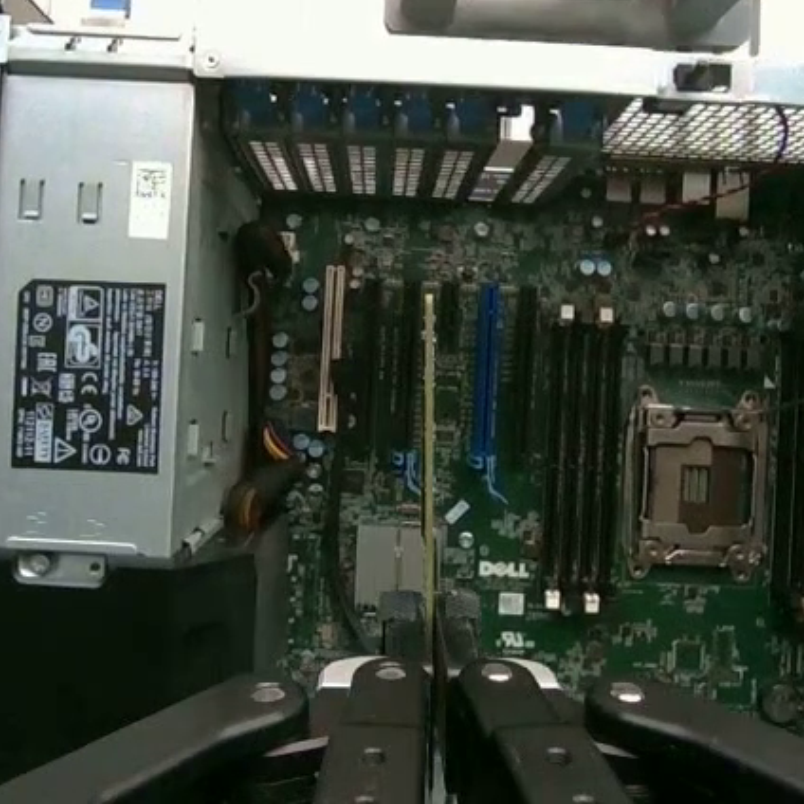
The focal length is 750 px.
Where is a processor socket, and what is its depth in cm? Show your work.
Location: (696, 461)
Endpoints: (693, 566), (696, 409)
Apparent size = √((696 − 693)² + (566 − 409)²) = 157 px
Physical size ≈ 8.3 cm
Distance from the camera = focal length × physical size / apparent size = 750 × 8.3 / 157 = 39.6 cm
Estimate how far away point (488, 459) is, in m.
0.389
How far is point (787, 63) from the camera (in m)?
0.252
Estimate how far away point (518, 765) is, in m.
0.078
